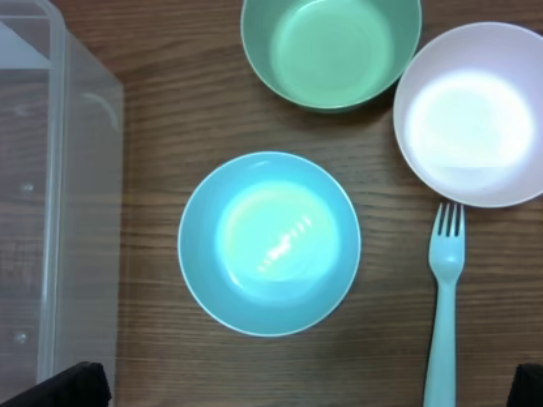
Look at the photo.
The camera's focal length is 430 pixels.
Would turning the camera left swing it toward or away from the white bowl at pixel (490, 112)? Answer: away from
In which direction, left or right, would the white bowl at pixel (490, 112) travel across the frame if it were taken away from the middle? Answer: right
